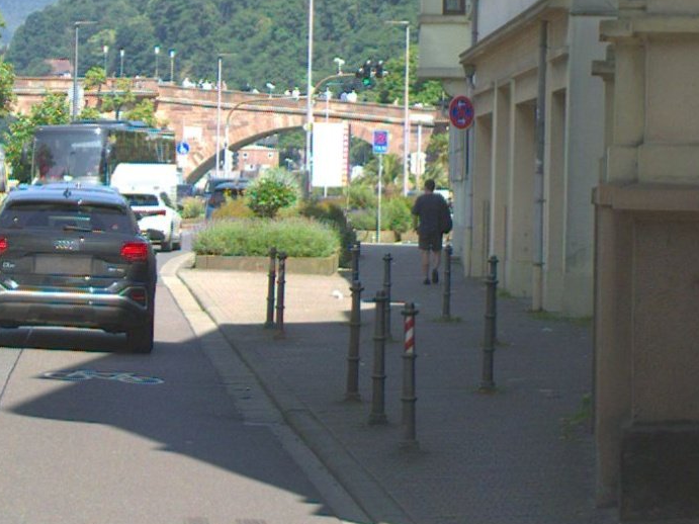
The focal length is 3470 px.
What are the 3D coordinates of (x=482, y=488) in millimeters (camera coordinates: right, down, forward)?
(708, 1199, 18650)

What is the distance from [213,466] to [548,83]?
30299mm

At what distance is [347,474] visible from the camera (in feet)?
66.2

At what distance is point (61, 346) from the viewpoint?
32624 millimetres

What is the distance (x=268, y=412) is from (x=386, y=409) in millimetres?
999

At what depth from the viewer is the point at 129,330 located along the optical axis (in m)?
32.8

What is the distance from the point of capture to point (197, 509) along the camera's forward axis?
1719cm

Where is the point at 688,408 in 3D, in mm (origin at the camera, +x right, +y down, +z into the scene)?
(1592, 684, 16485)

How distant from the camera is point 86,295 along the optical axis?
104 ft

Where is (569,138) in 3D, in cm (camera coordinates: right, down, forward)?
(279, -157, 4436)

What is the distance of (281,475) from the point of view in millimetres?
19623

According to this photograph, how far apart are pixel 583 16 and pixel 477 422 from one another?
21.0m

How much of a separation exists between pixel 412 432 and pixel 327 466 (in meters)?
2.07

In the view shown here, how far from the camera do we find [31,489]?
18.0 metres

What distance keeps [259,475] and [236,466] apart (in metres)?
0.68

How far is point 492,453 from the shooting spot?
20.8 m

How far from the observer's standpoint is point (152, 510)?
17.1 metres
